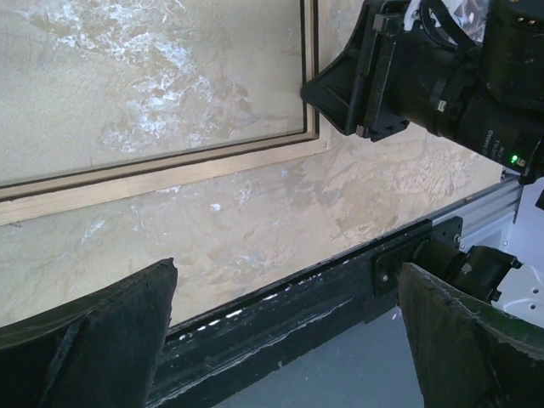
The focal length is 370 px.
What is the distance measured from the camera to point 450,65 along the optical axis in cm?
22.6

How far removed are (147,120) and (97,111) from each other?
0.113 ft

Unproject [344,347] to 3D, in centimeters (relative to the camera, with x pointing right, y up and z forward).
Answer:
(10.6, -20.9, 52.1)

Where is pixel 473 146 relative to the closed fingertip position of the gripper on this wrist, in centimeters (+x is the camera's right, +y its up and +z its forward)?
(12.5, 6.3, 7.8)

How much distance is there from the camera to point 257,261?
15.36 inches

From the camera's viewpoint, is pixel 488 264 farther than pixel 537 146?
Yes

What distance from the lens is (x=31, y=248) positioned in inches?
11.05

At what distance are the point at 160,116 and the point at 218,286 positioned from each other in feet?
0.569

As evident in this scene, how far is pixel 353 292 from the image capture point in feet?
1.612

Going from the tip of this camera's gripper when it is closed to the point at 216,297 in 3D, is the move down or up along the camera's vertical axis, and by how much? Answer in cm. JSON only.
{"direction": "down", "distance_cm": 7.0}

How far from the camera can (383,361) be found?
0.590 meters

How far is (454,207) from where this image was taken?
0.564 metres

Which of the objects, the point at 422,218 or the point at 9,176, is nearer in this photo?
the point at 9,176

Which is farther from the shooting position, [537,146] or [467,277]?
[467,277]

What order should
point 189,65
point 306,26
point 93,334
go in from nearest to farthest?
1. point 93,334
2. point 189,65
3. point 306,26

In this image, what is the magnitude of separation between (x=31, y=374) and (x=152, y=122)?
0.810ft

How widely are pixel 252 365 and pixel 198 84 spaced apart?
0.318 meters

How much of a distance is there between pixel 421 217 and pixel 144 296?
48.2 cm

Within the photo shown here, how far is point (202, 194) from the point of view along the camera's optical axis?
0.335 m

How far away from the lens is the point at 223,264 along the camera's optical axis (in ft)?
1.213

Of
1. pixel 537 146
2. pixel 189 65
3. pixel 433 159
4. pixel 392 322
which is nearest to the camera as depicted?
pixel 537 146

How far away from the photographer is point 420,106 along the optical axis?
0.244m

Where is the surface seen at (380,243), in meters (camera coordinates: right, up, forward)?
(0.150, -0.054, 0.491)

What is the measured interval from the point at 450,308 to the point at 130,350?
91 millimetres

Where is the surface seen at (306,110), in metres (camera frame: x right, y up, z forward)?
(0.035, 0.092, 0.361)

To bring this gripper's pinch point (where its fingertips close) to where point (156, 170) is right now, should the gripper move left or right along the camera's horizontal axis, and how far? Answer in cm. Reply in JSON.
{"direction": "left", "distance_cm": 9.9}

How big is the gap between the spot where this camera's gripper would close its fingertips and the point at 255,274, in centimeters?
25.3
